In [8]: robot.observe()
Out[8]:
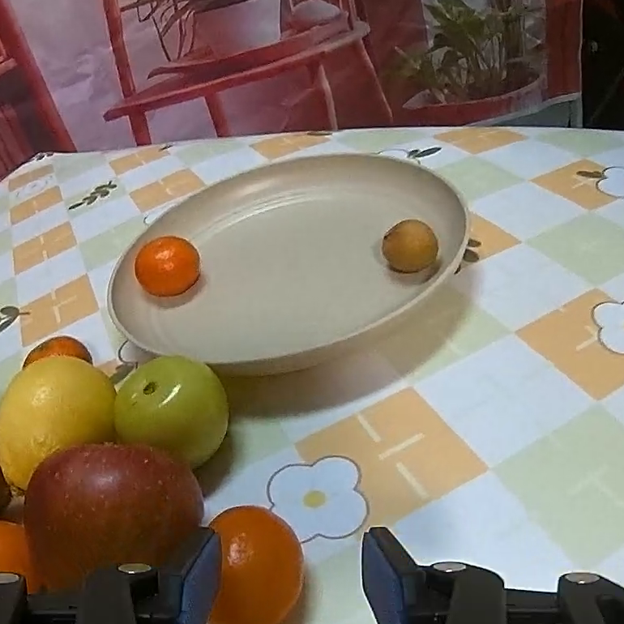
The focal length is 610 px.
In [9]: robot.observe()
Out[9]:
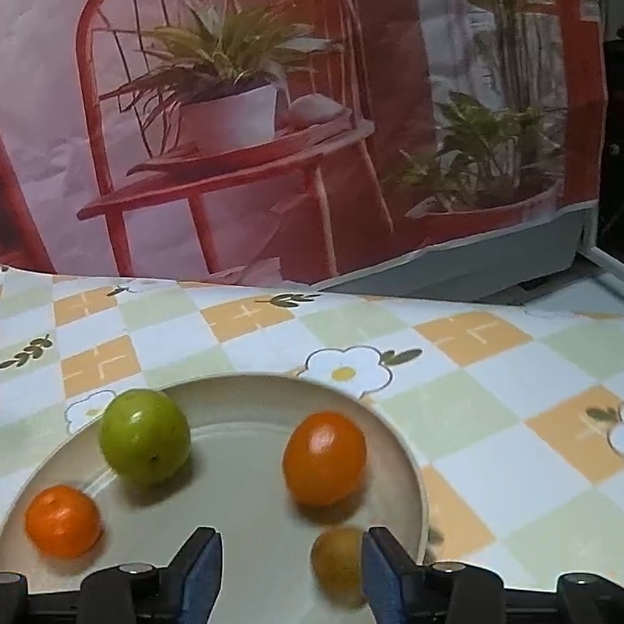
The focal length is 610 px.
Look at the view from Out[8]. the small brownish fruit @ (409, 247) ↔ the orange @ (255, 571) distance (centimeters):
18.1
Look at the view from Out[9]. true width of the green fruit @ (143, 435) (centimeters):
4.6
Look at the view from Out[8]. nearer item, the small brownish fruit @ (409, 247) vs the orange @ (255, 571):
orange
